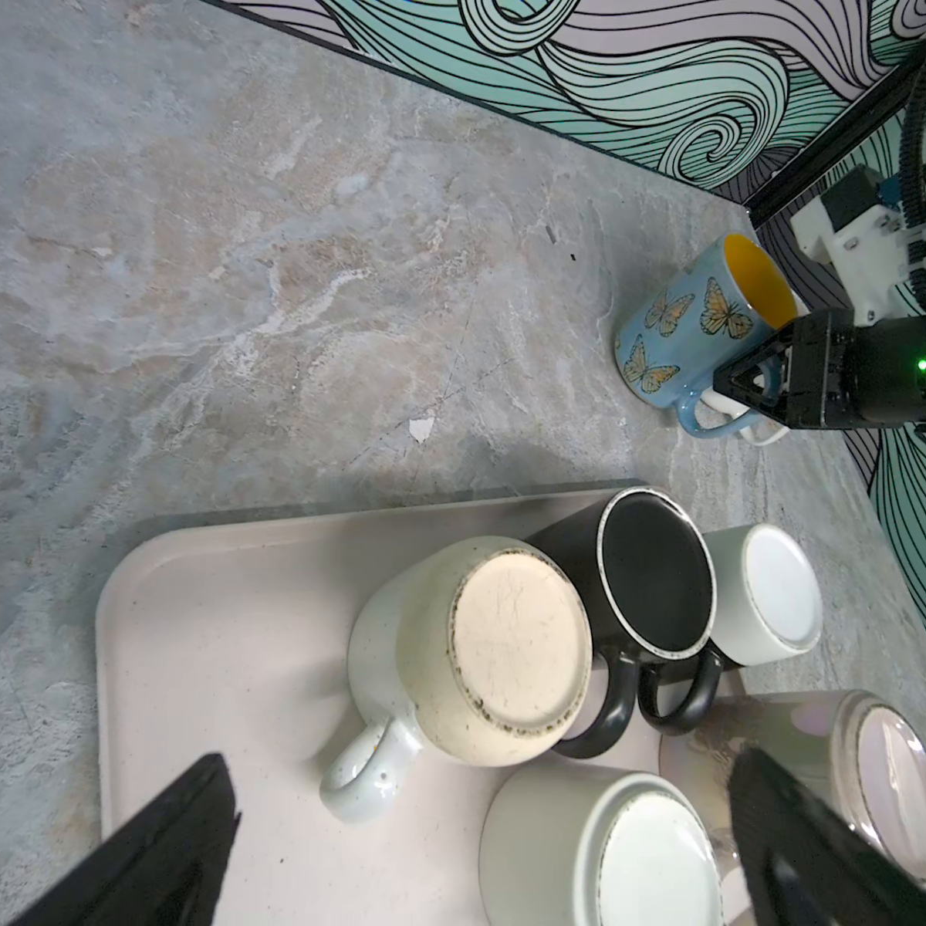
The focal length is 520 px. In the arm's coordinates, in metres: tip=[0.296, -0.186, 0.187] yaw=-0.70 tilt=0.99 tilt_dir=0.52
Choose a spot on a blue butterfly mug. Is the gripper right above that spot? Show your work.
Blue butterfly mug: at (696, 322)
Going straight down, the gripper lands at: (292, 758)
Error right in the picture ~ 0.236 m
Error up in the picture ~ 0.267 m
Picture right, in the arm's axes = (cos(yaw), sin(yaw)) = (cos(-0.70), sin(-0.70)) = (0.765, -0.644)
Picture up, in the arm's axes = (-sin(yaw), cos(yaw)) = (0.644, 0.765)
Move = error right * picture right + error up * picture up = 0.236 * (0.765, -0.644) + 0.267 * (0.644, 0.765) = (0.352, 0.052) m
New position = tip + move = (0.296, -0.186) + (0.352, 0.052) = (0.648, -0.134) m
Distance to move = sqrt(0.352**2 + 0.052**2) = 0.356 m
Lined up (within 0.02 m)? 0.356 >= 0.02, so no
